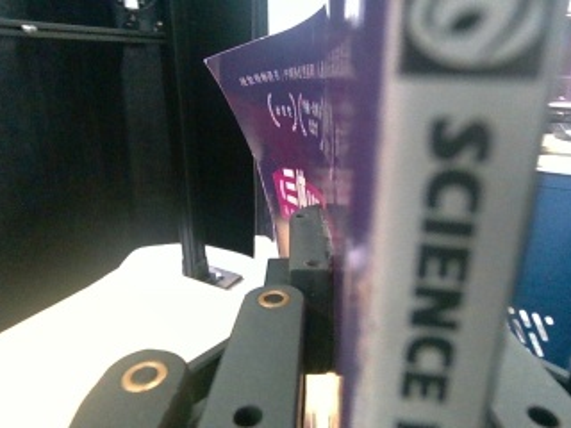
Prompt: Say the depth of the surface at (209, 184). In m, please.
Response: Depth: 1.636 m.

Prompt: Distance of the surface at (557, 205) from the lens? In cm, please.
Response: About 31.5 cm.

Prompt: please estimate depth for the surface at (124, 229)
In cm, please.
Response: Approximately 157.3 cm.

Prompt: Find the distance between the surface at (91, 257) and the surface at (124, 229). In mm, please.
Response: It comes to 165 mm.

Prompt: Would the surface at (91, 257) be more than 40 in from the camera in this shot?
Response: yes

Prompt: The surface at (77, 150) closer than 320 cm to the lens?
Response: yes

